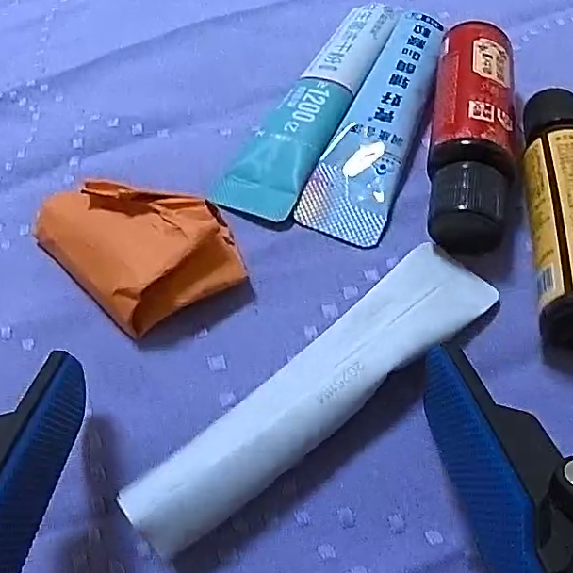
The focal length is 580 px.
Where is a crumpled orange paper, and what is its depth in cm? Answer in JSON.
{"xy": [140, 256], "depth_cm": 13.1}
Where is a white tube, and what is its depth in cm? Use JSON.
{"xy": [301, 407], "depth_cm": 10.9}
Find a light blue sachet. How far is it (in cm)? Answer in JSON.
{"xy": [377, 136], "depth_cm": 15.7}
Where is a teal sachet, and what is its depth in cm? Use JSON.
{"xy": [301, 126], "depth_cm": 16.1}
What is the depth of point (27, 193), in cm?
16.9
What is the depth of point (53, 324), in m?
0.138
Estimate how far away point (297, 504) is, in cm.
10.5
